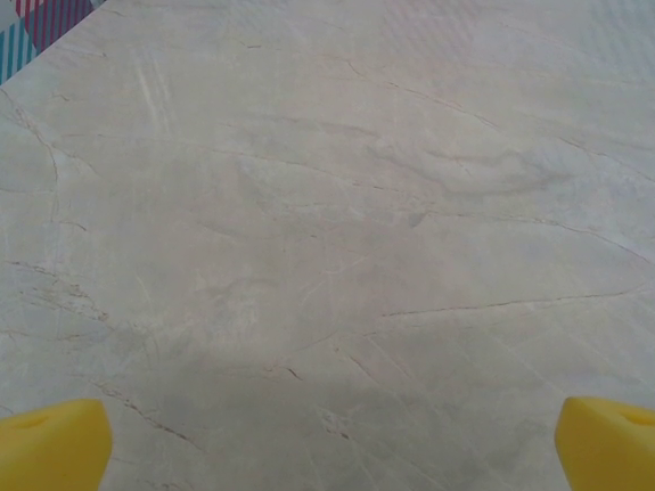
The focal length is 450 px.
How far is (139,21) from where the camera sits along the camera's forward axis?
1.045 ft

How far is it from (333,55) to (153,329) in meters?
0.209

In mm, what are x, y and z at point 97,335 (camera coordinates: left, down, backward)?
(85, 33, -163)

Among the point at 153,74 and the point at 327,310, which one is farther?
the point at 153,74

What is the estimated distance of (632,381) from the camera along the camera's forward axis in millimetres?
153

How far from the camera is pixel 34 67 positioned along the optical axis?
0.277 m

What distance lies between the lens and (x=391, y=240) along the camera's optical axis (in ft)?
0.633

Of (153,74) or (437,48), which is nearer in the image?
(153,74)

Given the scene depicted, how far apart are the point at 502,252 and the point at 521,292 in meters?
0.020

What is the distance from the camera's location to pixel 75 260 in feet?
0.606

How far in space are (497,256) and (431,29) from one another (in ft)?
0.656

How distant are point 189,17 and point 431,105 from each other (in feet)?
0.625

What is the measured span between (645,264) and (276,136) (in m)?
0.181

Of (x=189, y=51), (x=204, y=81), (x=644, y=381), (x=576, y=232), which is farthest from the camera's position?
(x=189, y=51)

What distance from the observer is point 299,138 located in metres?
0.236

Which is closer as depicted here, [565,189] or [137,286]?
[137,286]

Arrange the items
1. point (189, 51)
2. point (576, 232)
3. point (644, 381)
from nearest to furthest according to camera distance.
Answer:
point (644, 381), point (576, 232), point (189, 51)

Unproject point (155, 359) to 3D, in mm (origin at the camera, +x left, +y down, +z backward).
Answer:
(61, 41, -158)

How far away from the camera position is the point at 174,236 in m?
0.193

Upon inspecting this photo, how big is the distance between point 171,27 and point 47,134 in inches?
4.95

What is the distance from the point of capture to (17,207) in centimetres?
20.3

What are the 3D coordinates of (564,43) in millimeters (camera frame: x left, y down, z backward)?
(-160, -136, -301)

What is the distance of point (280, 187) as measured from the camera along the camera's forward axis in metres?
0.212
